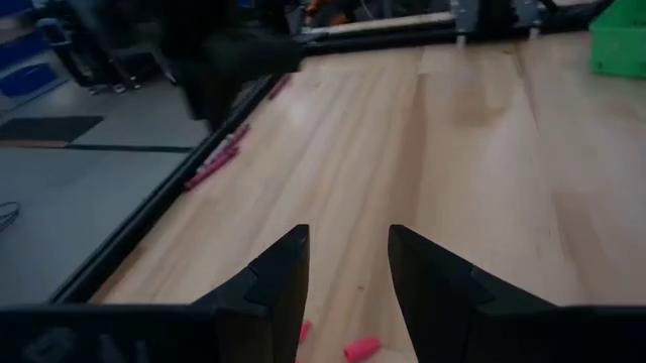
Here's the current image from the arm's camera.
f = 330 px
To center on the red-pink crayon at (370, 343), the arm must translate right.
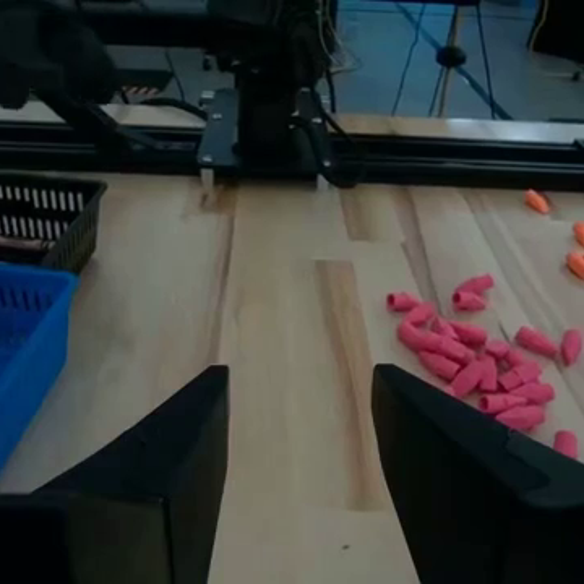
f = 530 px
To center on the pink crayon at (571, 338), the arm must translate right.
